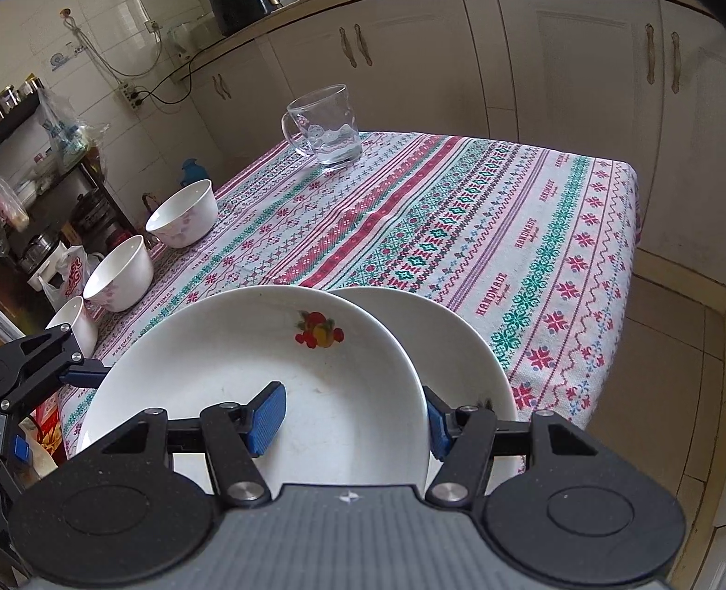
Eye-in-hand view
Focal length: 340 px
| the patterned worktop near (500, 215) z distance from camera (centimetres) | 28.1 |
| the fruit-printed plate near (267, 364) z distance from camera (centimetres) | 17.6 |
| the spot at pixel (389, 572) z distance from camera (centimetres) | 3.6 |
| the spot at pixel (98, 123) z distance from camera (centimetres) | 121.8 |
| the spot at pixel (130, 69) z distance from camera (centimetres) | 122.1 |
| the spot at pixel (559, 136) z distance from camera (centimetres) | 70.8 |
